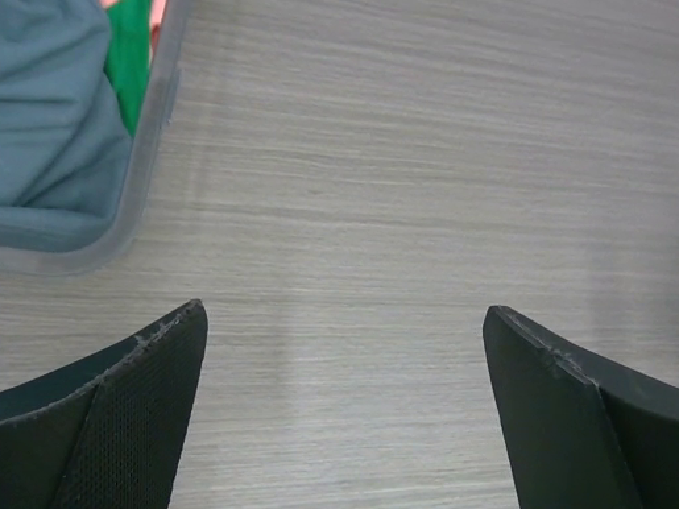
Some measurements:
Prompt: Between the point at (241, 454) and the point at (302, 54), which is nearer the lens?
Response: That's the point at (241, 454).

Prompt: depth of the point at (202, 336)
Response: Somewhere near 5.9 inches.

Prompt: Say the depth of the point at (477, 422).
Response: Around 15.4 inches.

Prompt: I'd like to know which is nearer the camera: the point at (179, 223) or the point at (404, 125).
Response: the point at (179, 223)

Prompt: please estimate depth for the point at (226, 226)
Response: Close to 14.8 inches.

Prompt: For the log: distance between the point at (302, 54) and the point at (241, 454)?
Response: Best guess: 12.0 inches.

